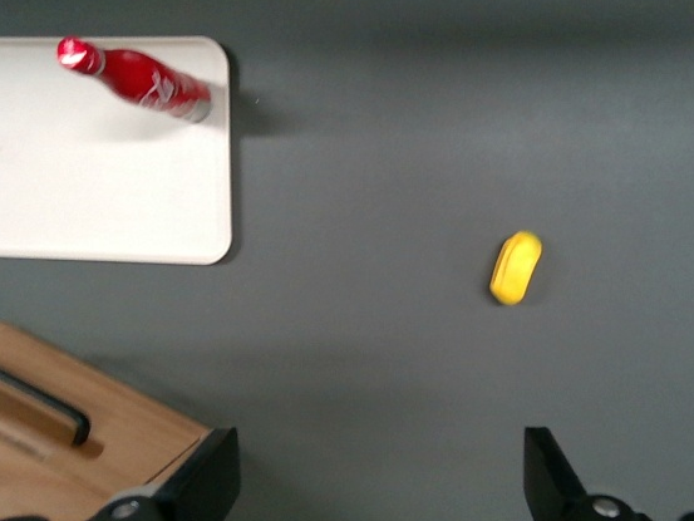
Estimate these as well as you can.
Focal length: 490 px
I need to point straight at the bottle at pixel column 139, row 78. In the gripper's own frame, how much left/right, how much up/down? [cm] 24.3cm to the left / 19.5cm up
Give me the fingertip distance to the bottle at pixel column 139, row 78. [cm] about 44.9cm
